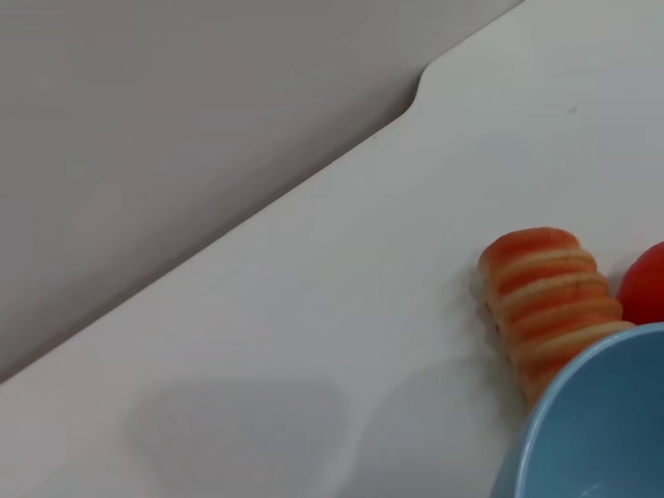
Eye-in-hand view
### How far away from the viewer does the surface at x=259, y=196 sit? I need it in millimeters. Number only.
424

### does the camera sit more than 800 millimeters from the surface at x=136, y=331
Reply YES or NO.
NO

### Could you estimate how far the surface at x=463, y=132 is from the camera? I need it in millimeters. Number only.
430

